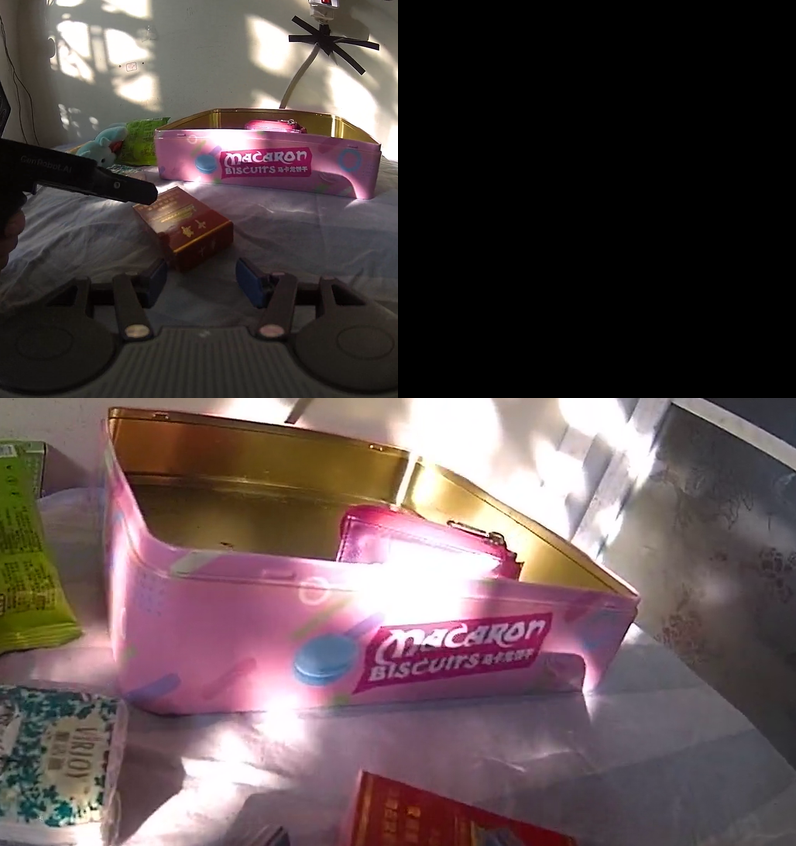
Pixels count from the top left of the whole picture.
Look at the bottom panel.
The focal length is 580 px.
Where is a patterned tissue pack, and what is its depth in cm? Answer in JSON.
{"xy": [12, 761], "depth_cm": 14.7}
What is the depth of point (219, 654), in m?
0.213
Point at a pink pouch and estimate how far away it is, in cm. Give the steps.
Pixel: (422, 545)
Edge pixels: (340, 531), (509, 548)
Size in the image = sqrt((509 - 340)**2 + (548 - 531)**2) = 170 px
True size ~ 9.2 cm
Depth = focal length * true size / size in the image = 580 * 9.2 / 170 = 31.4 cm
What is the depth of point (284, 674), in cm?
23.5
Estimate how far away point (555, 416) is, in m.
0.617
